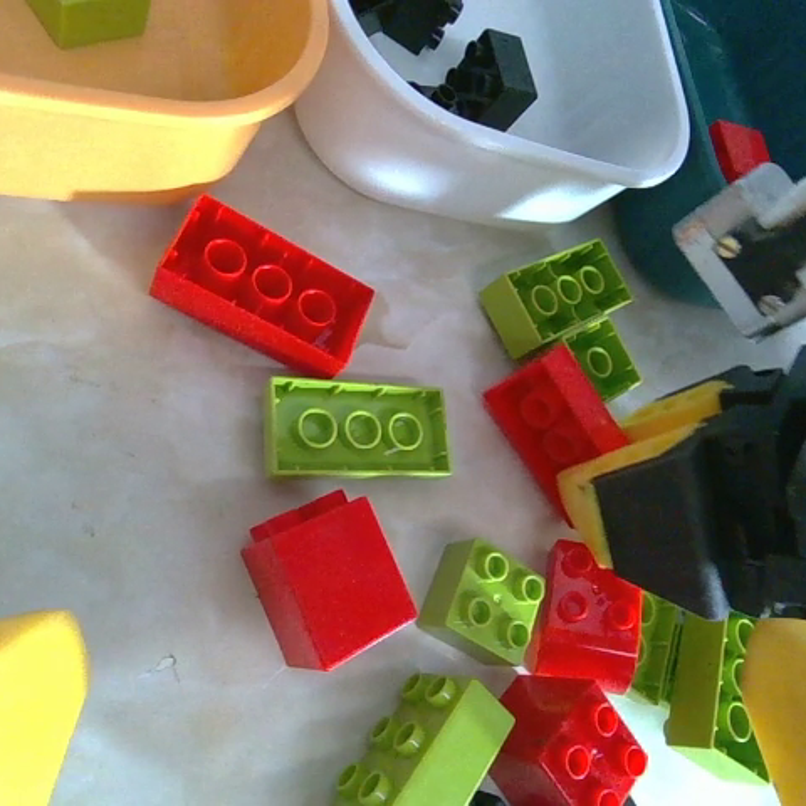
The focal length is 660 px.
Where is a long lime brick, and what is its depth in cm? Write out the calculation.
Pixel: (328, 427)
Opposite edges: (358, 383), (358, 476)
Apparent size = 476 − 383 = 93 px
Physical size ≈ 3.1 cm
Depth = focal length × physical size / apparent size = 660 × 3.1 / 93 = 22.0 cm
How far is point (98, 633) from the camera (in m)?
0.177
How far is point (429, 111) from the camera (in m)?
0.202
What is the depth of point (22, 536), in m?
0.175
